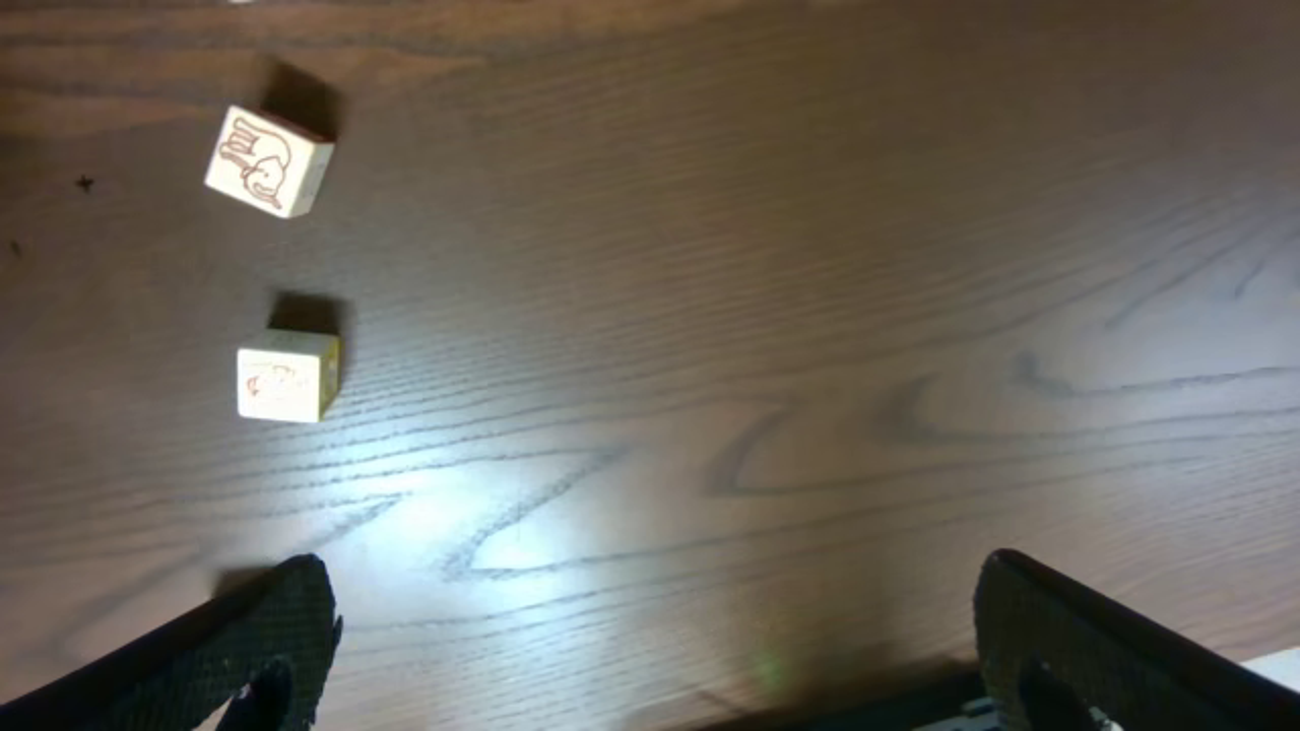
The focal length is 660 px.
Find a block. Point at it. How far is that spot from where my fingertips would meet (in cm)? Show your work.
Where the fingertips would meet: at (642, 604), depth ≈ 9.5 cm
Block: at (269, 163), depth ≈ 23.6 cm
Ahead = object depth - fingertip depth = 23.6 - 9.5 = 14.1 cm
Right of the fingertips ≈ -13.5 cm
Down from the fingertips ≈ -10.7 cm
Straight-line distance = √(ahead² + right² + down²) = √(14.1² + (-13.5)² + (-10.7)²) = 22.3 cm
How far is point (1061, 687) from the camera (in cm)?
7.4
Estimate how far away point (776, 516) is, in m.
0.352
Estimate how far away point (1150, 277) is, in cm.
34.4
